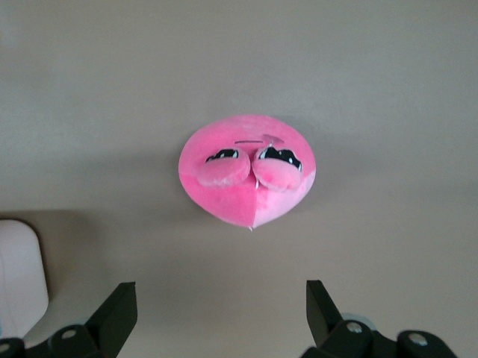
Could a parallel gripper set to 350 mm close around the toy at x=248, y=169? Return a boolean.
True
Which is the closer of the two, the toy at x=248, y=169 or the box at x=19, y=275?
toy
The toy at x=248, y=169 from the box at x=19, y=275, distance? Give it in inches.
16.2
